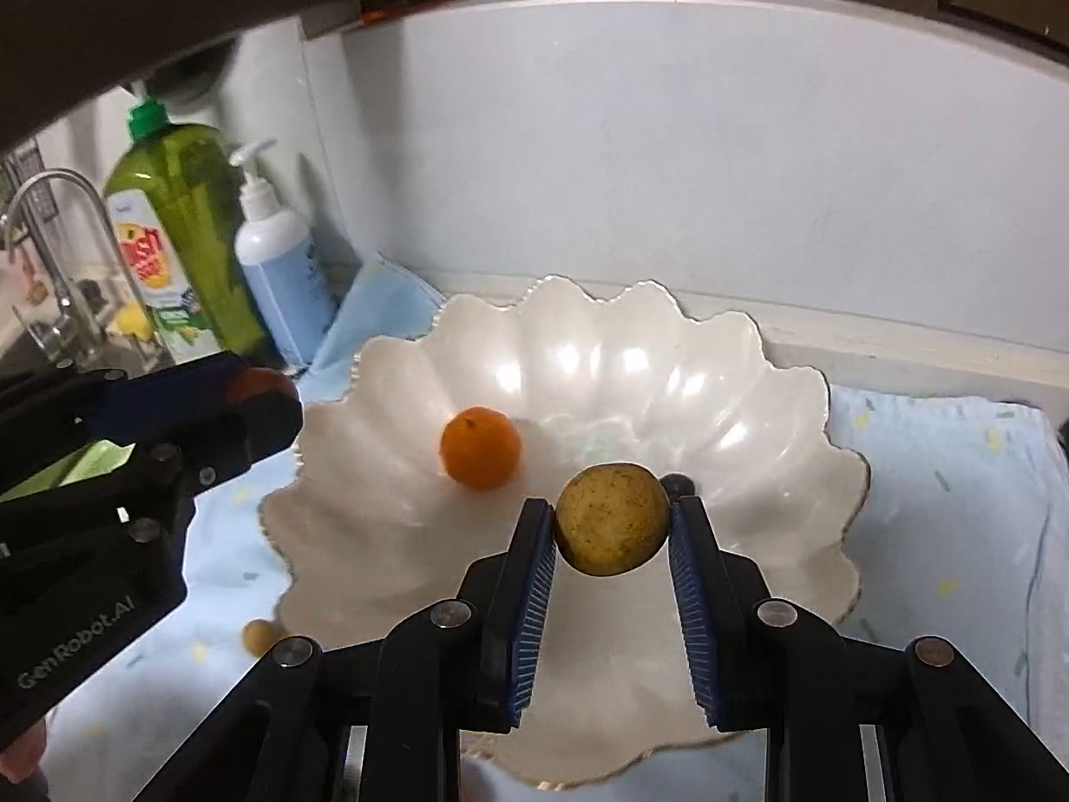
<question>Measure how far the yellow fruit @ (611, 513) and the green dish soap bottle @ (172, 192) are from each other.</question>
<answer>37.1 cm</answer>
<question>Estimate the distance between the camera and the white scalloped shell-shaped bowl.</question>
<answer>26.0 cm</answer>
<question>Can you estimate how wide the yellow fruit @ (611, 513) actually is?</question>
<answer>2.5 cm</answer>
